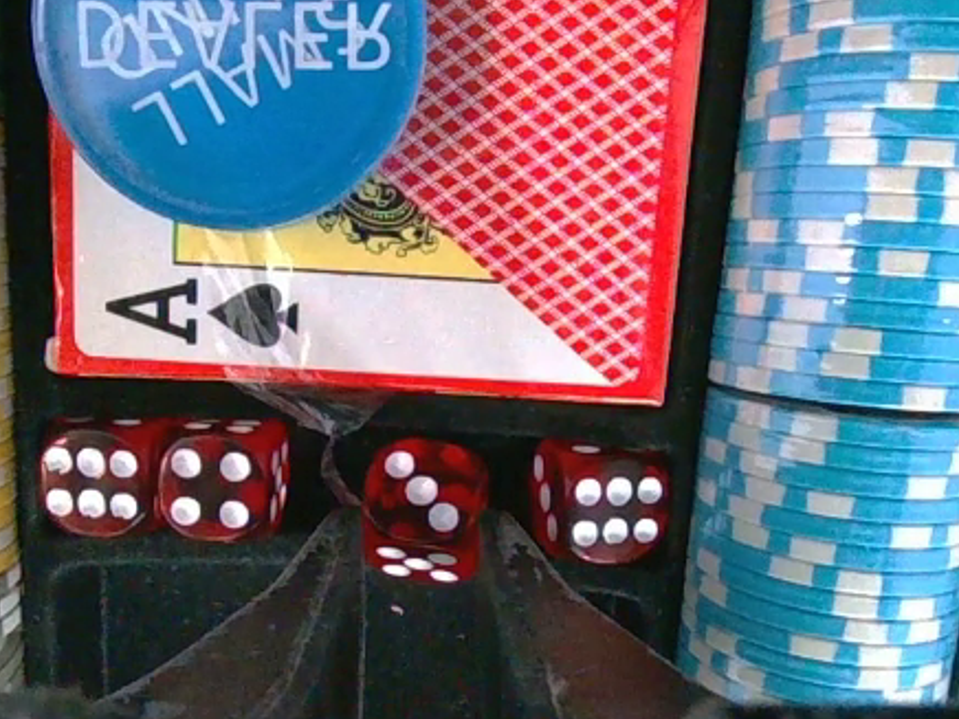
Give your best guess for how wide the red die at pixel (601, 489) is. Use m. Reply in plain English.
Probably around 0.021 m.
Find the distance between the red die at pixel (601, 489) and the camera. Use m. Reply in plain English.
I'd say 0.144 m.
